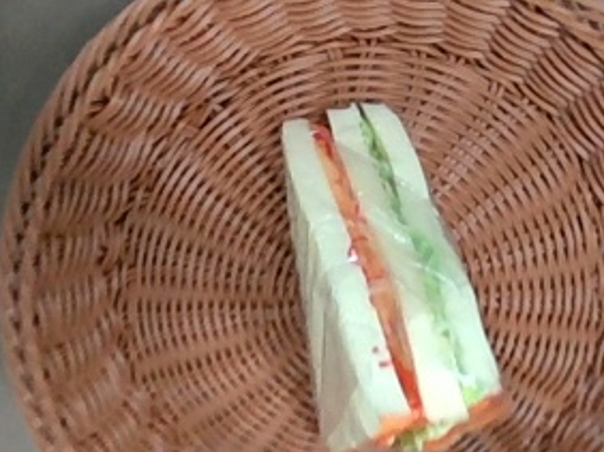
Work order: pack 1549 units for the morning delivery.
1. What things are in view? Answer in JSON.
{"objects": ["wrapped sandwich", "wicker basket"]}
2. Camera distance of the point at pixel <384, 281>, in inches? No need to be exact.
11 inches
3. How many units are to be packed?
The work order calls for 1549 units.
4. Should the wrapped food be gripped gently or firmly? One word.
Gently
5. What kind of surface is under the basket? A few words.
A plain grey surface
